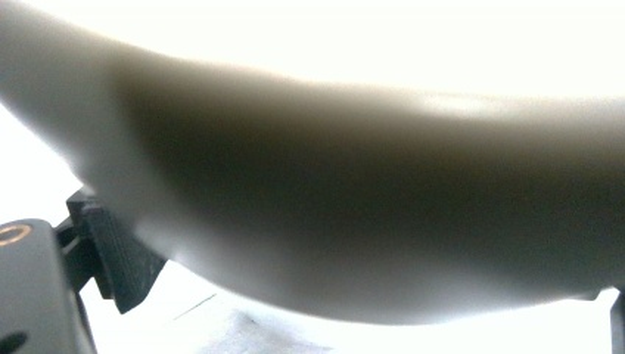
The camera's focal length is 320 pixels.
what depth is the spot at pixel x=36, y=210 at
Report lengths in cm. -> Around 11.7 cm
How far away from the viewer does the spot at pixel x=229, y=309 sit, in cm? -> Around 11.0 cm
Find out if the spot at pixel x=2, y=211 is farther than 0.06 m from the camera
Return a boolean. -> True
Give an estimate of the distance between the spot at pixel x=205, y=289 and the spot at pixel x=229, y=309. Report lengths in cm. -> Around 1.1 cm
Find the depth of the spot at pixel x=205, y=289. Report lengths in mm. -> Around 113 mm
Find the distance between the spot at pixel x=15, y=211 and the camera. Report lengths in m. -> Around 0.121 m
